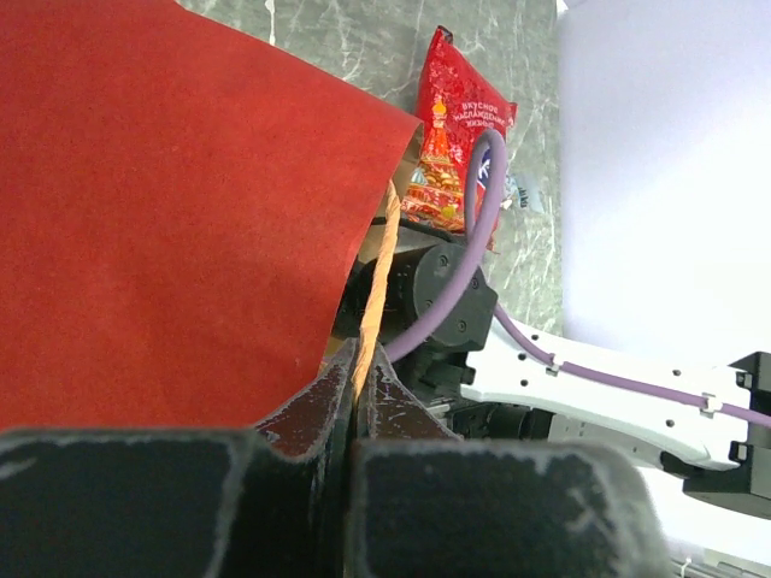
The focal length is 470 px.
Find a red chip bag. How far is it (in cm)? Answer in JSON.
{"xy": [459, 105], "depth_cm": 53.7}
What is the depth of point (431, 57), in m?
0.531
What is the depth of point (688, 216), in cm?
76.4
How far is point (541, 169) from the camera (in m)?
0.829
